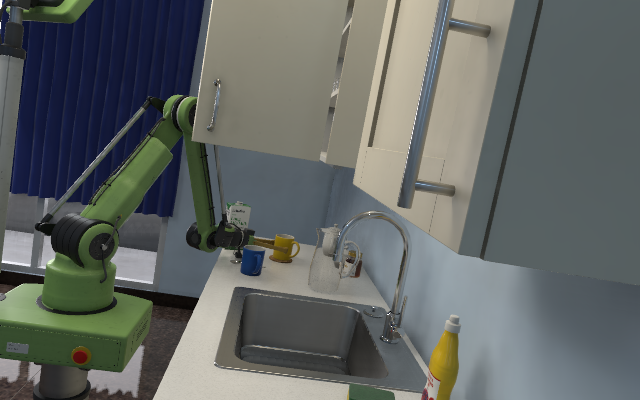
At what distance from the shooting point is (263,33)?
1346 mm

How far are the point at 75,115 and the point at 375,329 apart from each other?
2.76 metres

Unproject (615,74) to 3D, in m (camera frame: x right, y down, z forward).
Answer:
(0.218, -0.092, 0.346)

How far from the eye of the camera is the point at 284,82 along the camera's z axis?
1.40 metres

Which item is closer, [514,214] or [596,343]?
[514,214]

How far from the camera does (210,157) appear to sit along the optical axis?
11.204 feet

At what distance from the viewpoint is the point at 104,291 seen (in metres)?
1.29

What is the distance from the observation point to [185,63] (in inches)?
127.02

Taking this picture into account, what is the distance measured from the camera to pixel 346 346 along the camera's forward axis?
5.034ft

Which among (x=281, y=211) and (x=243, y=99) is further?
(x=281, y=211)

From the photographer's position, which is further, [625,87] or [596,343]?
[596,343]

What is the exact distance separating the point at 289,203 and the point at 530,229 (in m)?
3.18

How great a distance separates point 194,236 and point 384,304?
716 millimetres

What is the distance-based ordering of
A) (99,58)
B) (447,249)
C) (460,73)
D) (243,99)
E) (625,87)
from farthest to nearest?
(99,58) → (243,99) → (447,249) → (460,73) → (625,87)

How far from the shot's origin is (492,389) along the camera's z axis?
88.9 cm

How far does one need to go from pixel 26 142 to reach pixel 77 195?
1.584 ft

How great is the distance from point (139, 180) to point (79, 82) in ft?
7.56

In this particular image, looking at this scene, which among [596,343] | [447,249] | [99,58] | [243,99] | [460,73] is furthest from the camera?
[99,58]

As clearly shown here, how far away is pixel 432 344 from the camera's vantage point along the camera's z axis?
1201mm

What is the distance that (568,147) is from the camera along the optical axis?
0.35m

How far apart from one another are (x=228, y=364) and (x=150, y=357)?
6.553 feet

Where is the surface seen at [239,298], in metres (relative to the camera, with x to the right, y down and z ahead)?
(-0.246, 0.301, 1.434)

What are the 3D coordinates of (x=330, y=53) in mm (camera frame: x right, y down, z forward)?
(32, -448, 1436)
